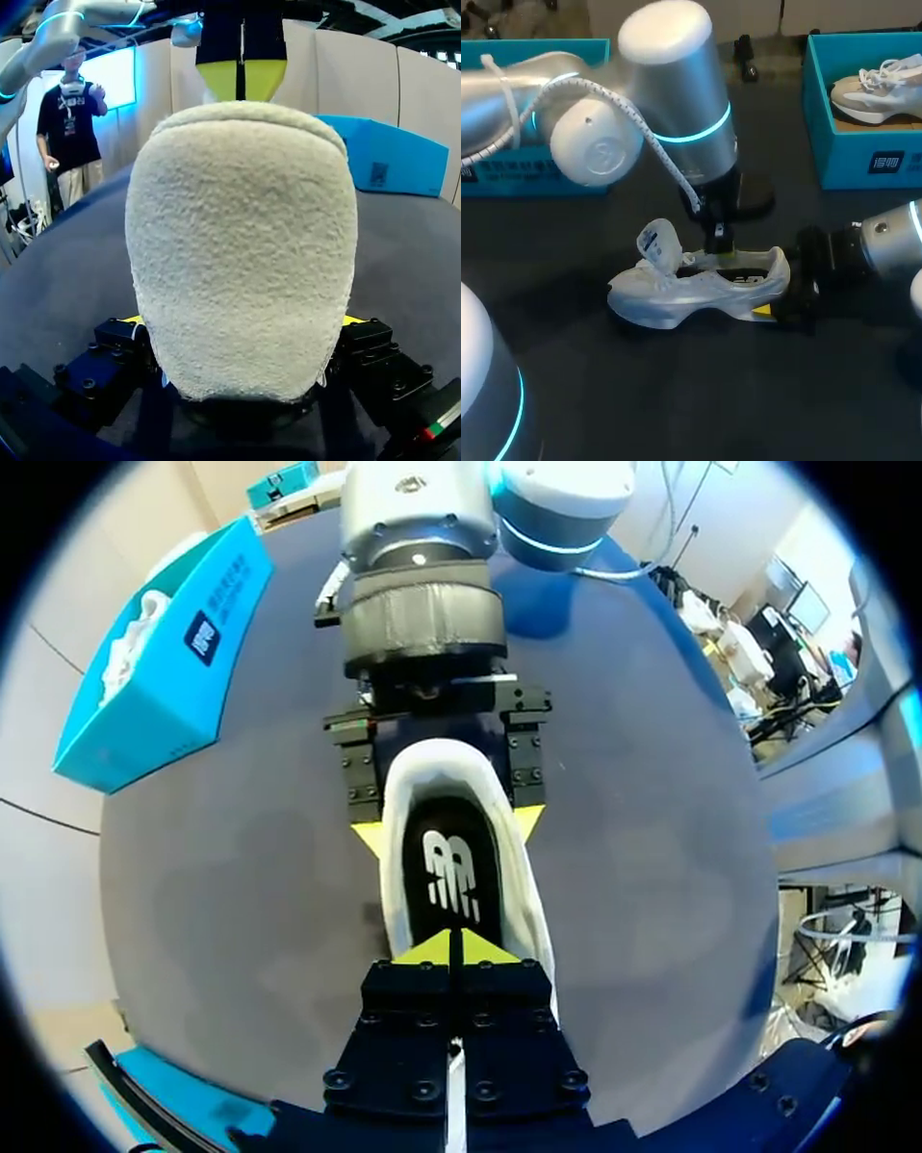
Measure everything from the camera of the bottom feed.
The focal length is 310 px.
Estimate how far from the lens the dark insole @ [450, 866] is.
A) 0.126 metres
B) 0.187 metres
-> B
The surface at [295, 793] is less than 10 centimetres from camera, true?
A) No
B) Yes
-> A
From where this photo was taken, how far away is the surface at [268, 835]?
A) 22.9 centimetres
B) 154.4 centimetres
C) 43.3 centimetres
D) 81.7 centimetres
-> A
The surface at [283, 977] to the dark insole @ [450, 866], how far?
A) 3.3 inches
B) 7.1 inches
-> B
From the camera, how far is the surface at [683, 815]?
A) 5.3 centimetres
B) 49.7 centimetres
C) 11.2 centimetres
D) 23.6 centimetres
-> D
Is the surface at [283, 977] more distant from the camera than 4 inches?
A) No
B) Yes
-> B
